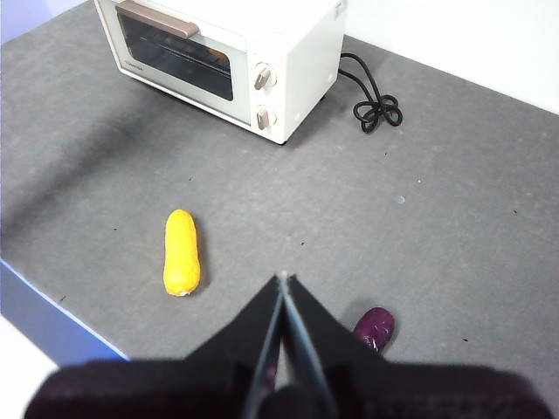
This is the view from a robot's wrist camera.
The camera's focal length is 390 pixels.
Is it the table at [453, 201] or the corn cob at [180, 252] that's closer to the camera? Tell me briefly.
the corn cob
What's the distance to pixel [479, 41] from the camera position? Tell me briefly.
It's 0.755 metres away.
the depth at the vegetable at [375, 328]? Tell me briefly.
Estimated at 0.470 metres.
